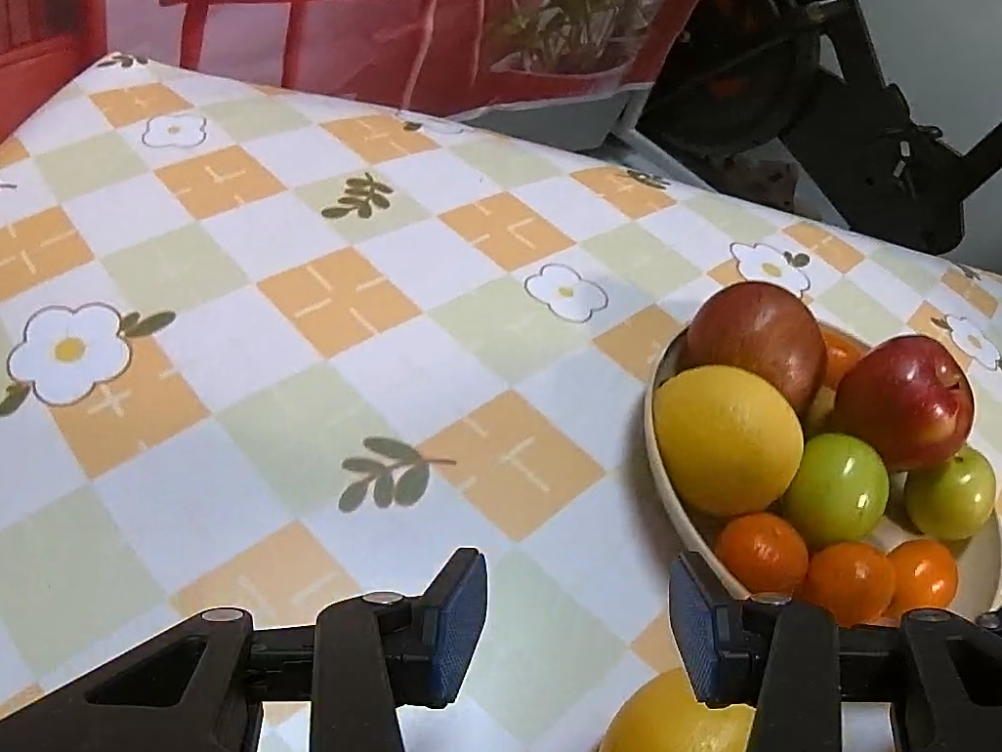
In this image, the depth of the lemon at pixel (x=727, y=433) is roughly 0.264 metres.
Of the two, the big red apple at pixel (x=906, y=397) and the exercise bike at pixel (x=743, y=80), the farther is the exercise bike.
The straight-line distance between the exercise bike at pixel (x=743, y=80) and the lemon at pixel (x=727, y=433) is 1.229 metres.
The real-world width of the lemon at pixel (x=727, y=433) is close to 0.056 metres.
